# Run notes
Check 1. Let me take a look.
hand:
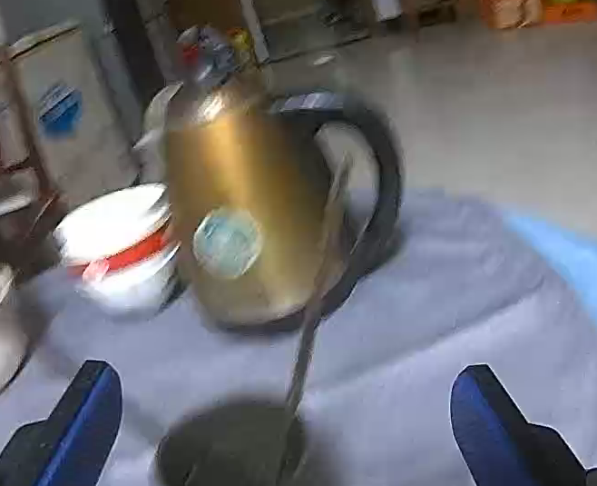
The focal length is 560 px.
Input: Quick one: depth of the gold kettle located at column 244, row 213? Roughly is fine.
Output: It's roughly 0.4 m from the lens.
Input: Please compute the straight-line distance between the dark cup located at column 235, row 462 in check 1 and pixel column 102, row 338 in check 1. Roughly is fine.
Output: It's about 0.3 m.
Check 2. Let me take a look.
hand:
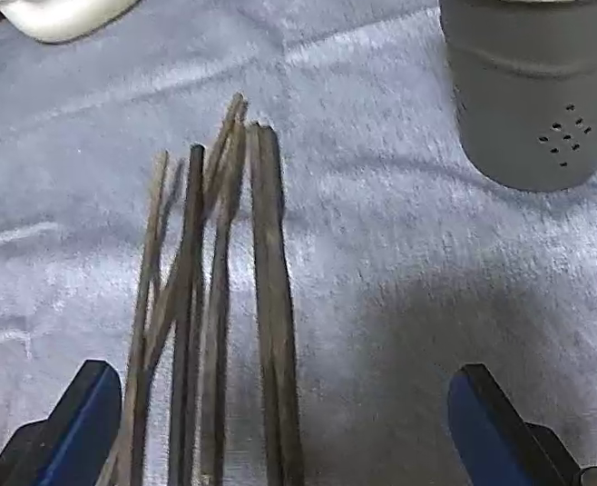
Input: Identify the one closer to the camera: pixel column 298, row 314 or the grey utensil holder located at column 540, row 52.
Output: I'd say the grey utensil holder located at column 540, row 52.
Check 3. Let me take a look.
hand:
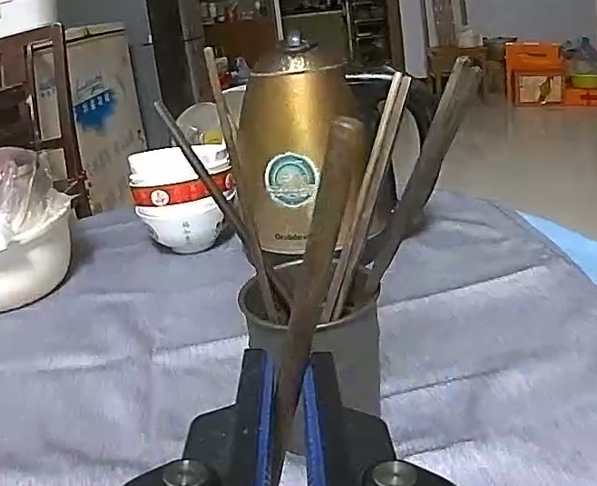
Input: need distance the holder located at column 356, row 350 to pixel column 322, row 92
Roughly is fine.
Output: 0.3 m or so.
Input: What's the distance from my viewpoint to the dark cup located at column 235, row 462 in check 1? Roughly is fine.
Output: Somewhere near 0.3 m.
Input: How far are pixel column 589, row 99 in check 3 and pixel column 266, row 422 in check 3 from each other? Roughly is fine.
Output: The distance is about 4.4 m.
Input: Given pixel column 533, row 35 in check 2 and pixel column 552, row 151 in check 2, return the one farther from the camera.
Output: pixel column 552, row 151 in check 2
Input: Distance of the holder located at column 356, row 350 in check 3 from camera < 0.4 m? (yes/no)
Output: Yes.
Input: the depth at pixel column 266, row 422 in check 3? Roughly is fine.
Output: The camera is 0.1 m from pixel column 266, row 422 in check 3.
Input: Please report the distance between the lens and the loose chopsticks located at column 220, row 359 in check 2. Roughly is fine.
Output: Roughly 0.2 m from the viewpoint.
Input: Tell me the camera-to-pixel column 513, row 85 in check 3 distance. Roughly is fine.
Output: That's 3.9 m.
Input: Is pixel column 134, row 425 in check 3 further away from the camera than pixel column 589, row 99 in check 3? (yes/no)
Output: No.
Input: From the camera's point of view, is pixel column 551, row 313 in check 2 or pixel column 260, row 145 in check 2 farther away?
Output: Pixel column 260, row 145 in check 2, I'd say.
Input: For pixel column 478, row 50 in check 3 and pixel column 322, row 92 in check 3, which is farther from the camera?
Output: Pixel column 478, row 50 in check 3 is farther.
